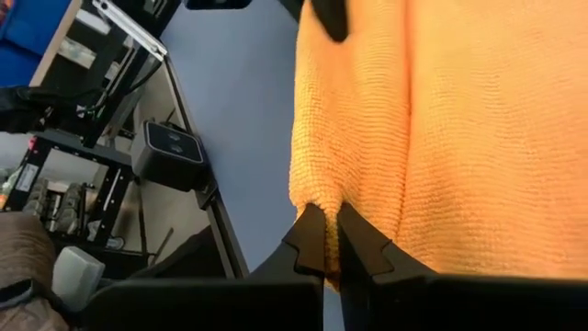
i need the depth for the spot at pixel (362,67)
About 13.0 cm
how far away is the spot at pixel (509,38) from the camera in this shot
About 12.0 cm
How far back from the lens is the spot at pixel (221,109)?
About 28.6 cm
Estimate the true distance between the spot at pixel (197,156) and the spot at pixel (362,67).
About 15.8 cm
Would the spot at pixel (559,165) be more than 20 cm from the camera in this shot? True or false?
False
